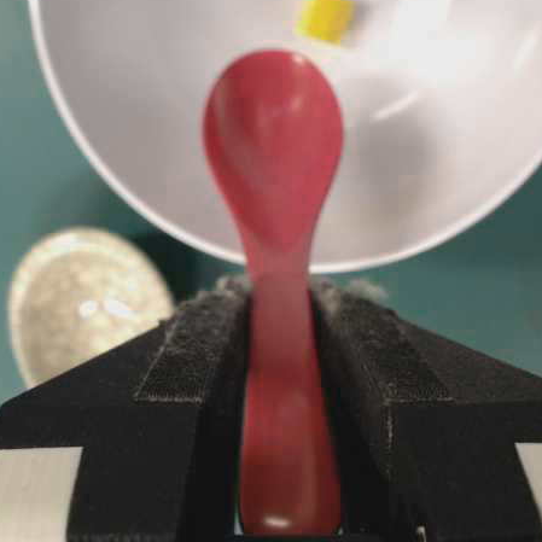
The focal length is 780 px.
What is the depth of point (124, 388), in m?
0.094
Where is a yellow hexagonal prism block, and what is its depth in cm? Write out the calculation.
Position in the image: (325, 13)
Opposite edges: (302, 9), (351, 22)
Size in the image = sqrt((351 - 302)**2 + (22 - 9)**2) = 51 px
Actual size ~ 1.7 cm
Depth = focal length * actual size / size in the image = 780 * 1.7 / 51 = 26.0 cm
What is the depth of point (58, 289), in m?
0.301
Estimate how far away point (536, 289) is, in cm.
27.6
